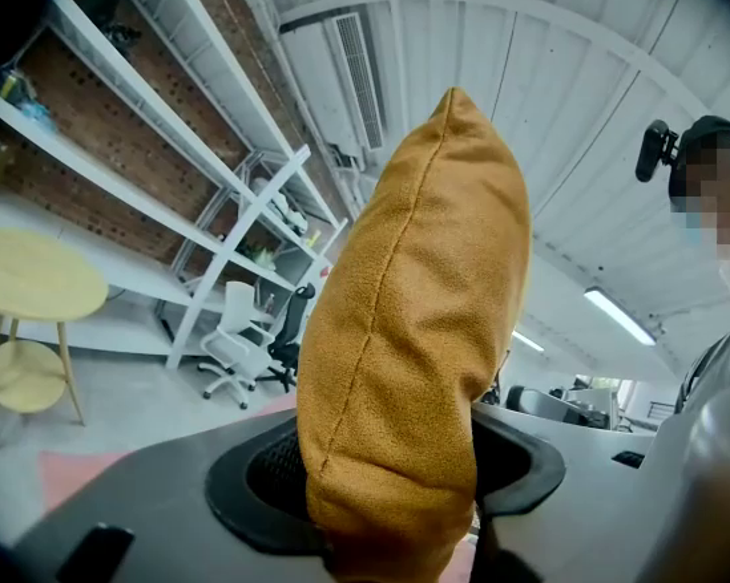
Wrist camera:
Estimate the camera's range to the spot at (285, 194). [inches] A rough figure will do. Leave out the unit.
84

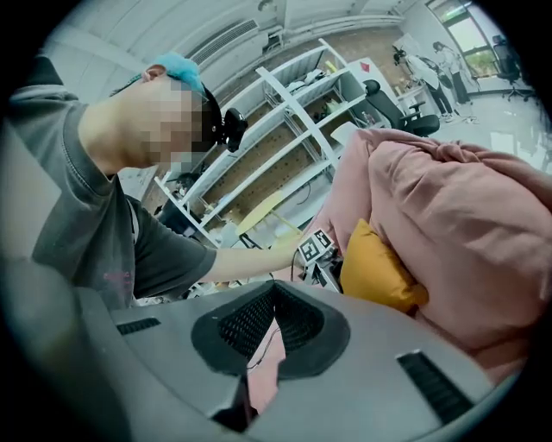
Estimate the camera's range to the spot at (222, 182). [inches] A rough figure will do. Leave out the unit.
82

